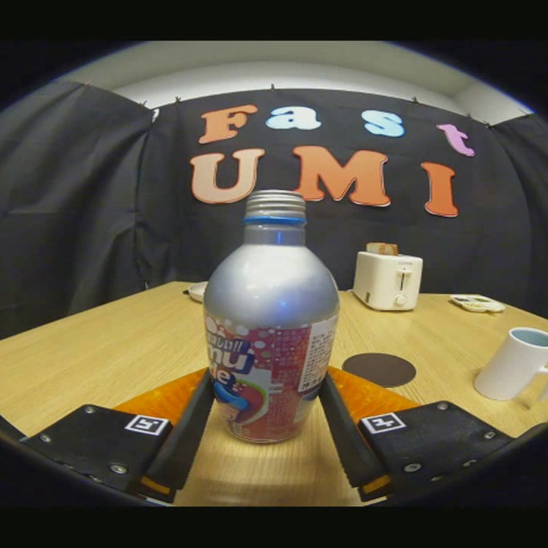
Operator: Would a 10 centimeters slot accommodate the bottle widthwise? Yes or no?
Robot: yes
Operator: What's the camera's distance to the bench, in cm? Roughly is fine.
Robot: 24 centimeters
Operator: Estimate the distance from the camera to the bottle. In cm, please. Roughly is fine.
Robot: 10 centimeters
